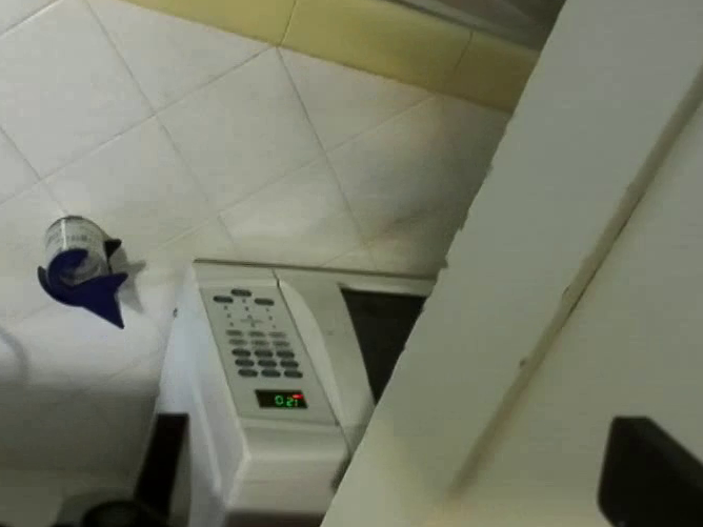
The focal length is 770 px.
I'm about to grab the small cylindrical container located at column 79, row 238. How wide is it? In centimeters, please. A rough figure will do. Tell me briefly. About 7 cm, judging by the image.
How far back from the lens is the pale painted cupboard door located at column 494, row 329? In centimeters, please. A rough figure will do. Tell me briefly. Maybe 31 cm.
